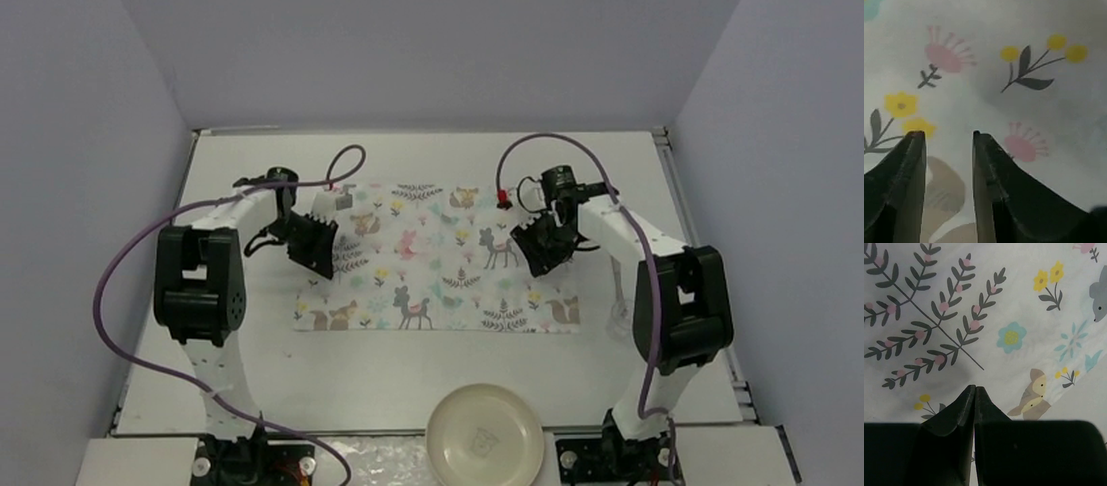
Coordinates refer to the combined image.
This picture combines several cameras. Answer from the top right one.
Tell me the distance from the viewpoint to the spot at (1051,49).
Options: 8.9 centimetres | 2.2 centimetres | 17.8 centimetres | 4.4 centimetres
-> 17.8 centimetres
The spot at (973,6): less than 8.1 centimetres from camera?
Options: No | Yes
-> No
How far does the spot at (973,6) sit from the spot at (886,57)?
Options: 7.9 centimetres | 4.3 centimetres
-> 4.3 centimetres
